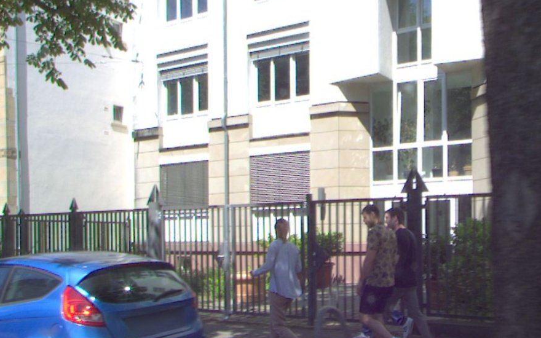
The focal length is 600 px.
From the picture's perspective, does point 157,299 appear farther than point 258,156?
No

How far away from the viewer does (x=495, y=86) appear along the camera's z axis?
145 inches

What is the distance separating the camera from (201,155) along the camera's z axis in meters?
19.4

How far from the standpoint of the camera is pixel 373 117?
16659 millimetres

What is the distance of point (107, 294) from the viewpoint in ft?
18.4

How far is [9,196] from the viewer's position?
2575 centimetres

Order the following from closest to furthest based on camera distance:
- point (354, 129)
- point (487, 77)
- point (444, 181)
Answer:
point (487, 77) < point (444, 181) < point (354, 129)

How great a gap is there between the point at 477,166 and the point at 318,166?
4437 millimetres

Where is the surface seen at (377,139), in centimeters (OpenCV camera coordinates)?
(301, -81, 1685)

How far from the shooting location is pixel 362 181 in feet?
53.4

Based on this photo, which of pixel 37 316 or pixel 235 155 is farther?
pixel 235 155

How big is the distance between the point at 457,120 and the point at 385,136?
271 cm

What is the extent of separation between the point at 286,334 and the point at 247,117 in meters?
12.1

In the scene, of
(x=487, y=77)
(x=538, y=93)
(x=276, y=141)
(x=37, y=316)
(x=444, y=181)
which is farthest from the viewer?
(x=276, y=141)

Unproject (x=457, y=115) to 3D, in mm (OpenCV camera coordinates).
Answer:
(5758, -1613, 18311)

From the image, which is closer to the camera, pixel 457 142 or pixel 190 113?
pixel 457 142

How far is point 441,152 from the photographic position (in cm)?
1710

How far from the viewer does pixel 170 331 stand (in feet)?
19.1

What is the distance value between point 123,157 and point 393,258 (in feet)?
82.4

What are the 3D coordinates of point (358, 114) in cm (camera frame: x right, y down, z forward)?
(242, -142, 1650)

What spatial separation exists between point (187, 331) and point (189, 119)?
47.9 ft

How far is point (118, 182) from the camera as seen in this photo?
29947 mm

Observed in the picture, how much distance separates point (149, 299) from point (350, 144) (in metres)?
11.4
